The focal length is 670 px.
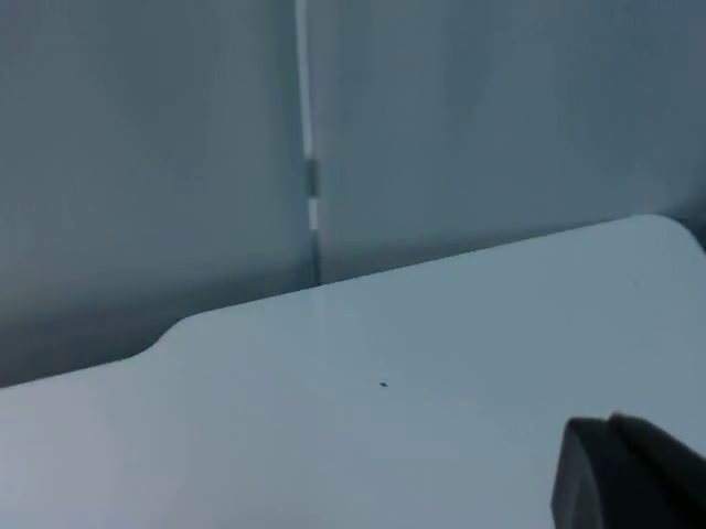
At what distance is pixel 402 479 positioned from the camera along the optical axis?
0.52 m

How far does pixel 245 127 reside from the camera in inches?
19.53

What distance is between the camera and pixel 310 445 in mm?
533

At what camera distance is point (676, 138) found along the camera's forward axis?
23.26 inches

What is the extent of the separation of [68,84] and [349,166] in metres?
0.21

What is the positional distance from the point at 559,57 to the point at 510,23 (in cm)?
5.4

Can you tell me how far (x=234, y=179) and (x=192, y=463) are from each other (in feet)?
0.74

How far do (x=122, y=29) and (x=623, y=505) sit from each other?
0.42m

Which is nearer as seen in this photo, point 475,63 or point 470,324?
point 475,63

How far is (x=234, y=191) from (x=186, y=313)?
0.17 metres

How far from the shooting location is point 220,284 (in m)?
0.64

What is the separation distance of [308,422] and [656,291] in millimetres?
333

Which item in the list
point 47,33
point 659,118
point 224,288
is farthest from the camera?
point 224,288

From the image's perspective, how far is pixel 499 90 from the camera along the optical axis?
516mm

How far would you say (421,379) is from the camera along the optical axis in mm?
564

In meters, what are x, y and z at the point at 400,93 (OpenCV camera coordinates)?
(0.036, -0.142, 0.500)

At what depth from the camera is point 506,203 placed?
0.62 meters

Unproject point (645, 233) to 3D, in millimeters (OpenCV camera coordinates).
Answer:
(281, -49, 649)

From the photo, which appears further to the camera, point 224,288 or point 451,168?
point 224,288

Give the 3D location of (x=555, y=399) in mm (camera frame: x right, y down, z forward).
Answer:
(166, 94, 550)

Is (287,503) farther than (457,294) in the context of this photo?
No

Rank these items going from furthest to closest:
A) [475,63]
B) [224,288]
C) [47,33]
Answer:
[224,288], [475,63], [47,33]

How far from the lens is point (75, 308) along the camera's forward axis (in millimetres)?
623
